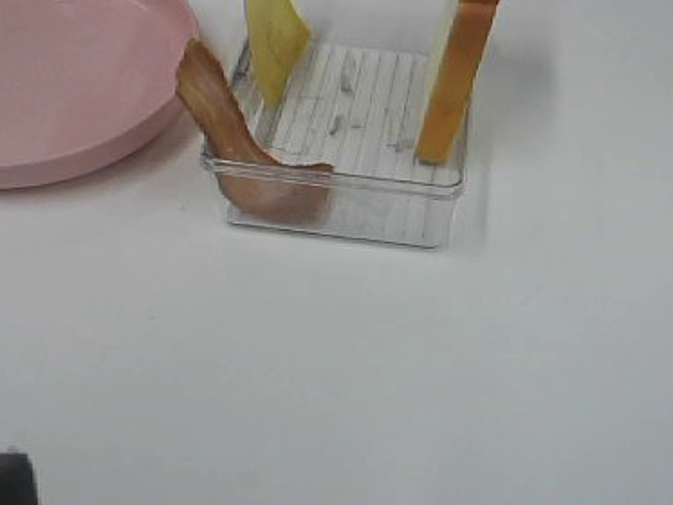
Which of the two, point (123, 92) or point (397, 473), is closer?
point (397, 473)

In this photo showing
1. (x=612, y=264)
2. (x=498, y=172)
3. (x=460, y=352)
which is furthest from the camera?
(x=498, y=172)

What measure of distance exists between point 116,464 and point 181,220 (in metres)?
0.15

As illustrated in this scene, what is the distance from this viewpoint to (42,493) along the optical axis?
0.39 metres

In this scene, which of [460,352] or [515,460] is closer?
[515,460]

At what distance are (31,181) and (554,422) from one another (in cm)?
29.6

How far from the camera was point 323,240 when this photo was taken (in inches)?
18.92

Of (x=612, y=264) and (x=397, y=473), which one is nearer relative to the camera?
(x=397, y=473)

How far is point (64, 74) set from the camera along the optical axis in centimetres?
56.2

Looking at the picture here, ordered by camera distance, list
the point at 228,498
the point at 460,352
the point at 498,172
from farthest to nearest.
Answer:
the point at 498,172 > the point at 460,352 > the point at 228,498

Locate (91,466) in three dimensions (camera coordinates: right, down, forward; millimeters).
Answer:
(-104, 92, 393)

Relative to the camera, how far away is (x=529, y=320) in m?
0.44

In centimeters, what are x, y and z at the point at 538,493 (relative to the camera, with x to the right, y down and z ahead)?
(8.7, 10.4, 38.2)

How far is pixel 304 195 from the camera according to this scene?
460 mm

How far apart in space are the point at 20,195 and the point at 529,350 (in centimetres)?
28.4

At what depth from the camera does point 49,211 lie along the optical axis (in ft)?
1.62

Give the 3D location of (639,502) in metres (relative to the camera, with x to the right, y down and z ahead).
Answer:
(0.130, 0.107, 0.378)

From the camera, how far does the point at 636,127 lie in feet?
1.78

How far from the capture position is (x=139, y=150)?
528 millimetres

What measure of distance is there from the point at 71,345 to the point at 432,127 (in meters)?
0.22

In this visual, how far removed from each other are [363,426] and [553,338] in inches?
4.19

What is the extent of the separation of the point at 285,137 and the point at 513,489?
0.822ft

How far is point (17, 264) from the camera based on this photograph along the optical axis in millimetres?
470
